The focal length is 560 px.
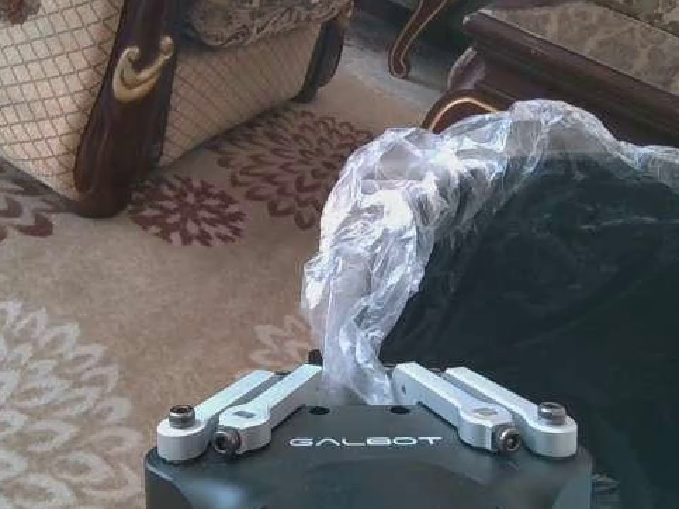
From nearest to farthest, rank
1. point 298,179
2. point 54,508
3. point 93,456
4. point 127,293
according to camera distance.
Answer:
point 54,508
point 93,456
point 127,293
point 298,179

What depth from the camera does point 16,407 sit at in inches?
24.46

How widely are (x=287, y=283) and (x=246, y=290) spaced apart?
0.259ft

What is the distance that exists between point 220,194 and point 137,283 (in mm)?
304

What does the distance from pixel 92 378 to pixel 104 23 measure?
0.464 m

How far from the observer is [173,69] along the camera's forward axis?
86.7 cm

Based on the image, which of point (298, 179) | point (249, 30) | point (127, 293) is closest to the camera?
point (127, 293)

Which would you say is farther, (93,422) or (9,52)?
(9,52)

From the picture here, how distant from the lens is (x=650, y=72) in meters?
0.684

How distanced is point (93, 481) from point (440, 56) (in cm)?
229.7

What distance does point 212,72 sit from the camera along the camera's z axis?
0.991 meters

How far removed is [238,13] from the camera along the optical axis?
2.872 ft

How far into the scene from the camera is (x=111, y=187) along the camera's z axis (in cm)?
86.6

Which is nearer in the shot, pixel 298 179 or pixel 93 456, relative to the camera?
pixel 93 456

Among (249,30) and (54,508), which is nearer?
(54,508)

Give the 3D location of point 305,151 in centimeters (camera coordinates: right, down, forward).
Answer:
(-8.3, -25.2, 133.8)

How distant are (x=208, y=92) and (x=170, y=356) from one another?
519mm

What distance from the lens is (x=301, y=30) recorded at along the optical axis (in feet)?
4.141

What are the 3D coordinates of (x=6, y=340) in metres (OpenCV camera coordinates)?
(-0.418, 0.108, 0.679)

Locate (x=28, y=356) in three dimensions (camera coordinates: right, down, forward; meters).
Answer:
(-0.385, 0.126, 0.673)

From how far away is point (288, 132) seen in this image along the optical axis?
138.2cm

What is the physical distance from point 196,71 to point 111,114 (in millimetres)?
216

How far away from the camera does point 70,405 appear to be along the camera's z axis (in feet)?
2.120
